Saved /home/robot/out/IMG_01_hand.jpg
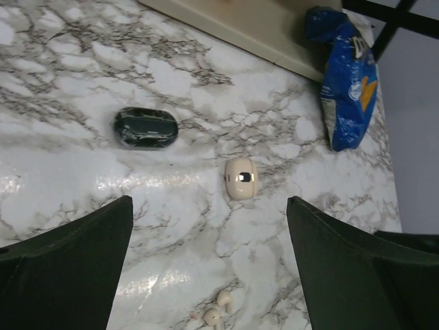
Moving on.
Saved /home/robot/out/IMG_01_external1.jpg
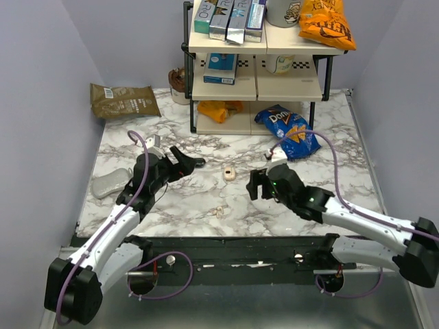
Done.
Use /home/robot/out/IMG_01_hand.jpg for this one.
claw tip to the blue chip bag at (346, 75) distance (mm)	382
